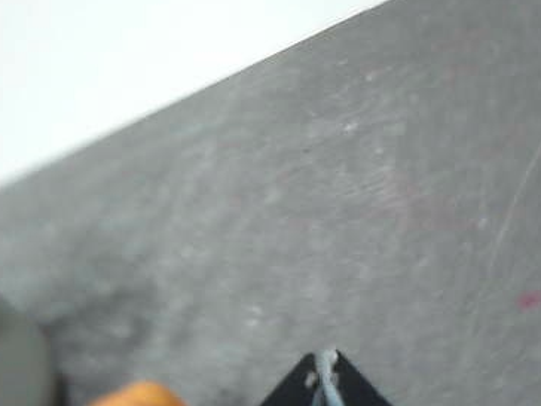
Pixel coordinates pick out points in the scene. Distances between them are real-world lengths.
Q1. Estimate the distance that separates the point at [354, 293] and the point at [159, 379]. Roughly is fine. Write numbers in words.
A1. one hundred twenty-three millimetres

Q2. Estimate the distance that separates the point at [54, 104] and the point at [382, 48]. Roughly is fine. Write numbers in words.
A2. four hundred forty-four millimetres

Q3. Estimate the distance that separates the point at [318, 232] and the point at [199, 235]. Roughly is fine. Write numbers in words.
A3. one hundred seventeen millimetres

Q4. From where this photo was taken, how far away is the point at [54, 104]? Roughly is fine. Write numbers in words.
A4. eight hundred sixty-six millimetres

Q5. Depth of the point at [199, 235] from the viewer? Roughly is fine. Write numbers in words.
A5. five hundred four millimetres

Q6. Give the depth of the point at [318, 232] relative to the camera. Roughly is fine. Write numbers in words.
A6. four hundred twenty millimetres

